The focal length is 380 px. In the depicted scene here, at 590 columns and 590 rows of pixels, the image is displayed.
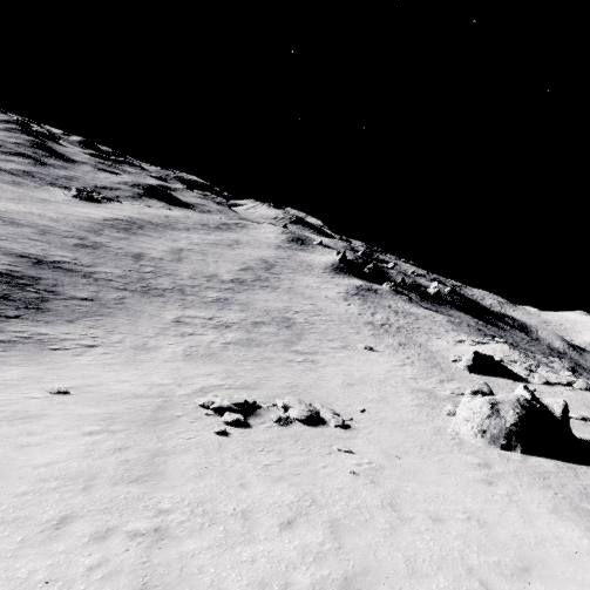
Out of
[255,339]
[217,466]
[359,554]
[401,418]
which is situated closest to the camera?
[359,554]

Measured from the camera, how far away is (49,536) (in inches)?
299

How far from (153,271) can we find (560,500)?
48.0m

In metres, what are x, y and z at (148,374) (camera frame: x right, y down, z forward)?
(-8.31, 4.54, 20.62)

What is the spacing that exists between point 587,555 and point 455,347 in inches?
1543

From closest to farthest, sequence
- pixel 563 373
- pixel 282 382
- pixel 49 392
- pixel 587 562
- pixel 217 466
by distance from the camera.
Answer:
pixel 587 562
pixel 217 466
pixel 49 392
pixel 282 382
pixel 563 373

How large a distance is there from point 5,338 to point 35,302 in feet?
25.0

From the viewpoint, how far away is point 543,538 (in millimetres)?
10043

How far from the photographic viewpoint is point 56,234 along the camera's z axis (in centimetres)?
5110

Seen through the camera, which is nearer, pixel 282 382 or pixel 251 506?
pixel 251 506

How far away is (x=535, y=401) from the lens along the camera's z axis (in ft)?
64.0

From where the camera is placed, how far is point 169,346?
2755 centimetres

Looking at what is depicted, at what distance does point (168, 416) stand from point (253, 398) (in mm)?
5142

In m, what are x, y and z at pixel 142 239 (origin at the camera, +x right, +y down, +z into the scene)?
(-29.95, -10.60, 71.66)

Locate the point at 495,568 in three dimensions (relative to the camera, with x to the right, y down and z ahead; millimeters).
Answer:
(4435, 6108, 8598)

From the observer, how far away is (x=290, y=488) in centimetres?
1091

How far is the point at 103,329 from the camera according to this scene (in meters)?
27.3

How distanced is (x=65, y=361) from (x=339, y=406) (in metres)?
15.4

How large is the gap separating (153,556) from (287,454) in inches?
252

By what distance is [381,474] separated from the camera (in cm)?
1269

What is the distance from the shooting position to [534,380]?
37.5m

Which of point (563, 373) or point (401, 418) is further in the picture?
point (563, 373)

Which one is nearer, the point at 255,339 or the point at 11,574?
the point at 11,574
